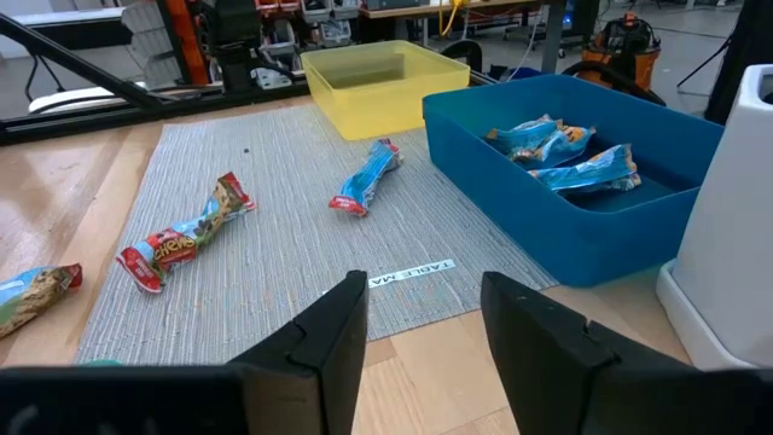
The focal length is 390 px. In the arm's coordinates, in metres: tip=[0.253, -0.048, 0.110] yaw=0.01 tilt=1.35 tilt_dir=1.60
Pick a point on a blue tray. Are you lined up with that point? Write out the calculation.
Blue tray: at (597, 237)
Going straight down, the gripper lands: below the image
Gap right in the image ≈ 0.110 m
Gap up in the image ≈ 0.111 m
Image right, in the arm's axes = (cos(yaw), sin(yaw)) = (cos(0.01), sin(0.01)) = (1.000, 0.010)
Image up, in the arm's axes = (-sin(yaw), cos(yaw)) = (-0.010, 1.000)
Move = gap right × image right + gap up × image up = 0.110 × (1.000, 0.010) + 0.111 × (-0.010, 1.000) = (0.109, 0.112) m
Goal = tip + move = (0.253, -0.048) + (0.109, 0.112) = (0.362, 0.064) m
Length of the move = √(0.109² + 0.112²) = 0.156 m
Lined up (within 0.02 m)? 0.156 ≥ 0.02, so no
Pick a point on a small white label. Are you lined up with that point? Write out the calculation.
Small white label: at (443, 265)
Going straight down, the gripper lands: below the image
Gap right in the image ≈ 0.021 m
Gap up in the image ≈ 0.148 m
Image right, in the arm's axes = (cos(yaw), sin(yaw)) = (cos(0.01), sin(0.01)) = (1.000, 0.010)
Image up, in the arm's axes = (-sin(yaw), cos(yaw)) = (-0.010, 1.000)
Move = gap right × image right + gap up × image up = 0.021 × (1.000, 0.010) + 0.148 × (-0.010, 1.000) = (0.020, 0.148) m
Goal = tip + move = (0.253, -0.048) + (0.020, 0.148) = (0.273, 0.100) m
Length of the move = √(0.020² + 0.148²) = 0.149 m
Lined up (within 0.02 m)? 0.149 ≥ 0.02, so no
